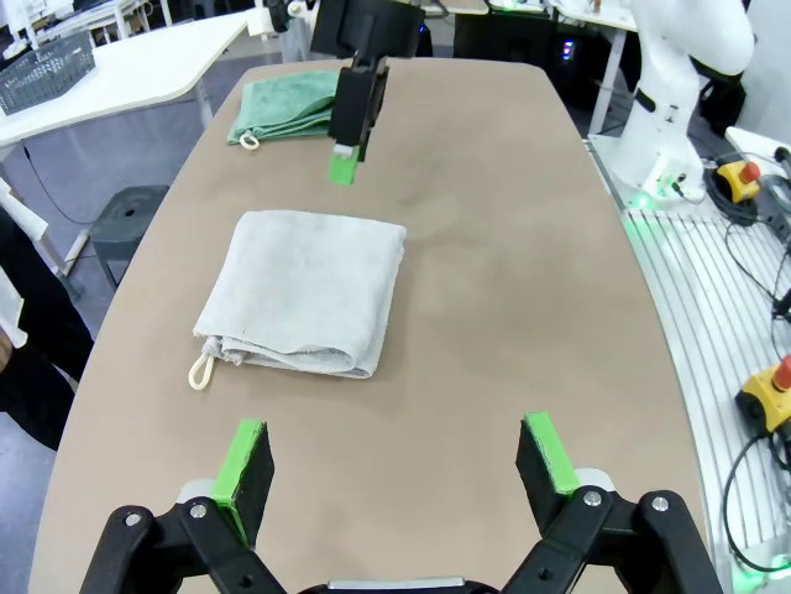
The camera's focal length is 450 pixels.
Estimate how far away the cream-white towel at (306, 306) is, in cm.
43.7
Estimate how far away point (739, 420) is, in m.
0.479
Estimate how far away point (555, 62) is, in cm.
228.6
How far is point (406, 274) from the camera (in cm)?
45.4
